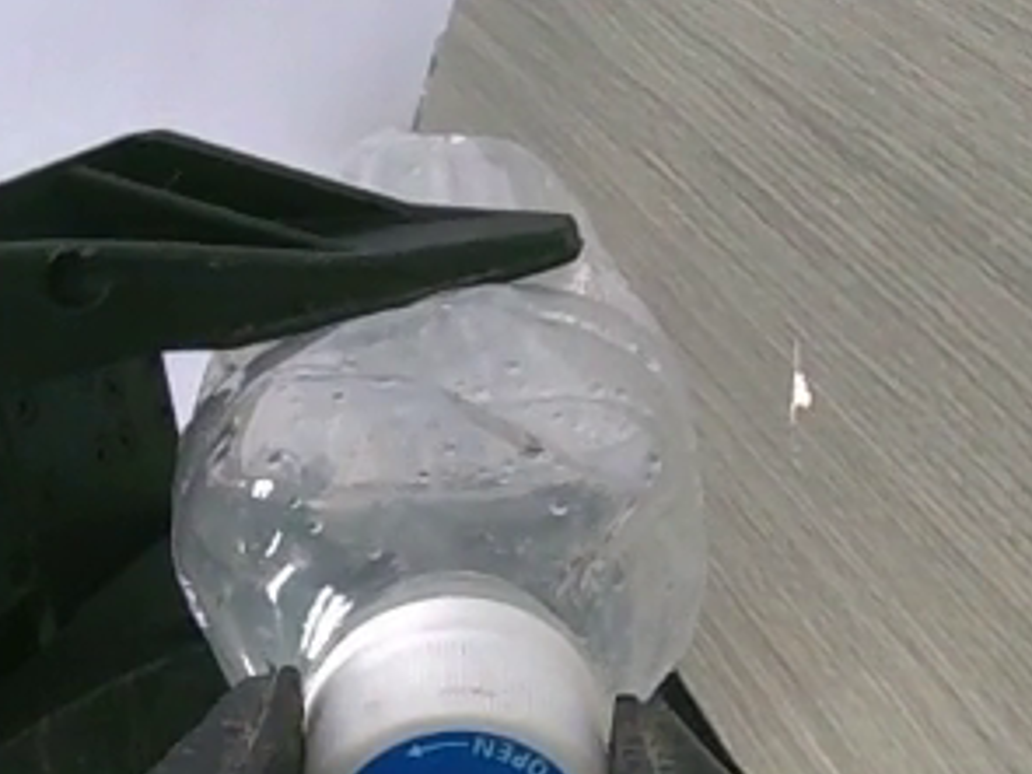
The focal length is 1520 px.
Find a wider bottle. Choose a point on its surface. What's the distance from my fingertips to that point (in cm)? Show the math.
Where the fingertips would meet: at (456, 719), depth ≈ 14.9 cm
Wider bottle: at (442, 499), depth ≈ 17.7 cm
Ahead = object depth - fingertip depth = 17.7 - 14.9 = 2.8 cm
Right of the fingertips ≈ -0.2 cm
Down from the fingertips ≈ -2.2 cm
Distance = sqrt(ahead^2 + right^2 + down^2) = sqrt(2.8^2 + (-0.2)^2 + (-2.2)^2) = 3.6 cm
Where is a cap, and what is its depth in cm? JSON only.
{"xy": [453, 698], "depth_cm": 13.3}
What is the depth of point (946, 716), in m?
0.368
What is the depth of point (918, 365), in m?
0.383
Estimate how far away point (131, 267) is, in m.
0.205
